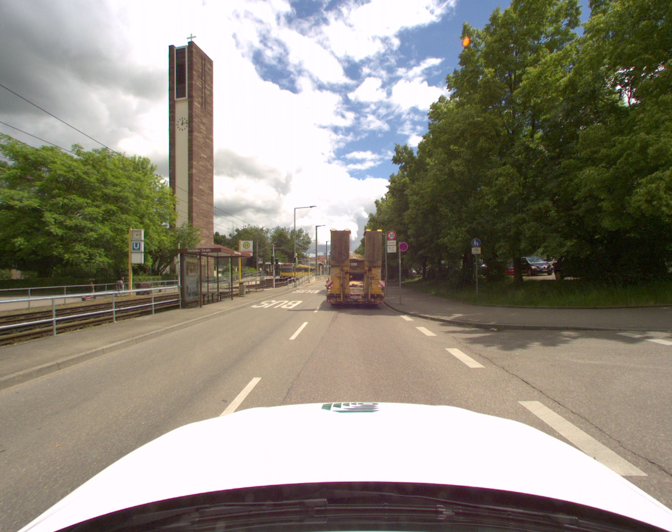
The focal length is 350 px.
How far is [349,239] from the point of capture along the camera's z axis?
14341 millimetres

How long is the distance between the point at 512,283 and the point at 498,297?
3.20 metres

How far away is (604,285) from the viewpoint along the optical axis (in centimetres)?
1263

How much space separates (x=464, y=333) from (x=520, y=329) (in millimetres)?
1455

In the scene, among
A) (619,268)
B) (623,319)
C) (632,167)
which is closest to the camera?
(623,319)

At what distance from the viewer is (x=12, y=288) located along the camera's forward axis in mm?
23638

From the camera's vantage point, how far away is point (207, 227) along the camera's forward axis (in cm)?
5451

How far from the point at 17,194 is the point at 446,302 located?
25606 mm

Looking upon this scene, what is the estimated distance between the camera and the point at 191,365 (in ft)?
19.4

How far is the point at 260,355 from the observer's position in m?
6.53

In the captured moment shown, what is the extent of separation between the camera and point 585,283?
48.2ft

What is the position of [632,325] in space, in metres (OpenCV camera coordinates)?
(6.85, 1.35, 7.80)

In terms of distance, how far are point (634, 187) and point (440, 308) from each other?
24.3 ft

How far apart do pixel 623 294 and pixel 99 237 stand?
91.2ft

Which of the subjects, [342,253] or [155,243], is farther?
[155,243]

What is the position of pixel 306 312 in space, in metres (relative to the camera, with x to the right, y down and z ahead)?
(-1.14, 1.84, 13.79)

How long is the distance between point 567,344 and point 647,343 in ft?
4.27

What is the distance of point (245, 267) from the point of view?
237 feet

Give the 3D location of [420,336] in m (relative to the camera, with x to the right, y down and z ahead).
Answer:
(2.09, 1.71, 8.45)

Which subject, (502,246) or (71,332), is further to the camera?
(502,246)

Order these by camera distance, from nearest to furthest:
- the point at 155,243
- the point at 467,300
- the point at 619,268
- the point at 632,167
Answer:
1. the point at 632,167
2. the point at 619,268
3. the point at 467,300
4. the point at 155,243

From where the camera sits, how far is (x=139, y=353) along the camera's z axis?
22.4 feet

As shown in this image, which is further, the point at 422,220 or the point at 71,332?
the point at 422,220
